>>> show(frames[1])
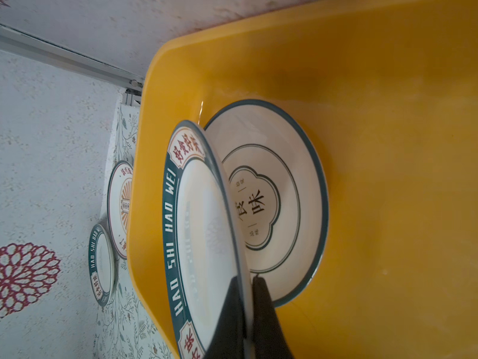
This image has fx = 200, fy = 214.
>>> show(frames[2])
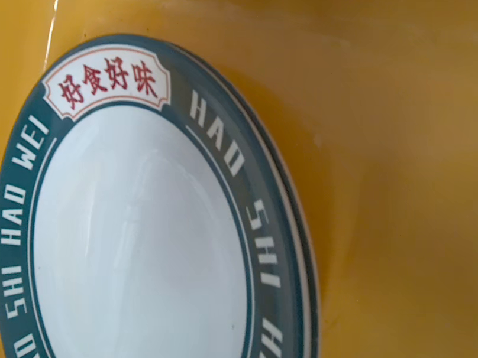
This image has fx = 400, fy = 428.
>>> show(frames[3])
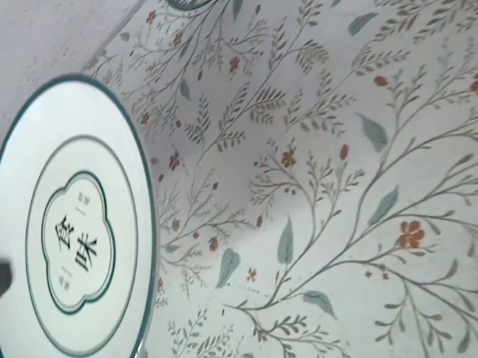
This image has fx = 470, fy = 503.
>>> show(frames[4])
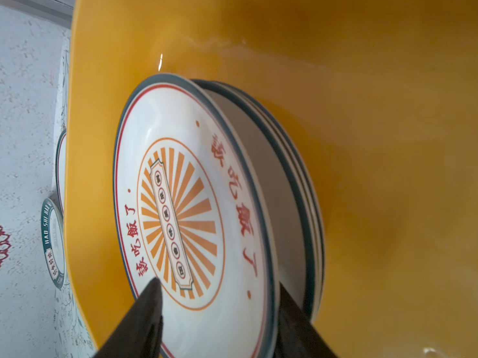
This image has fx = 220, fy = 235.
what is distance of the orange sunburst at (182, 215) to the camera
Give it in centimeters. It's 12.9 centimeters away.
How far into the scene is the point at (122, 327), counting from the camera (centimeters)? Depth: 6.5 centimeters.
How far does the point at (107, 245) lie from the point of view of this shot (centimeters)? That's 20.2 centimeters.
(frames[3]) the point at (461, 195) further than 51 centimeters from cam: no
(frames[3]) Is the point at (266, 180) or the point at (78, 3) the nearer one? Closer: the point at (266, 180)
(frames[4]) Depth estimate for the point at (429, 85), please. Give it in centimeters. Estimated at 8.9 centimeters.
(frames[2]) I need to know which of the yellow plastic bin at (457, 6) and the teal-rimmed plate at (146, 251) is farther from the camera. The teal-rimmed plate is farther.
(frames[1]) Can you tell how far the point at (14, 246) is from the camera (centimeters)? I'd say 46.8 centimeters.
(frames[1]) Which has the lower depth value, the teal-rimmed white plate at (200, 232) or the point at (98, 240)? Closer: the teal-rimmed white plate at (200, 232)
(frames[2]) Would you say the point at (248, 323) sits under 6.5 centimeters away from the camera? no
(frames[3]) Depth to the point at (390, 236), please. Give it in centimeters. That's 29.2 centimeters.
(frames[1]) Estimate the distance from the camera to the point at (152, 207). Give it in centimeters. Roughly 25.7 centimeters from the viewpoint.
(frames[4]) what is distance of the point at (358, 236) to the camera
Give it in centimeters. 11.4 centimeters or so.
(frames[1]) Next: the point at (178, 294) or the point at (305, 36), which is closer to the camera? That would be the point at (305, 36).
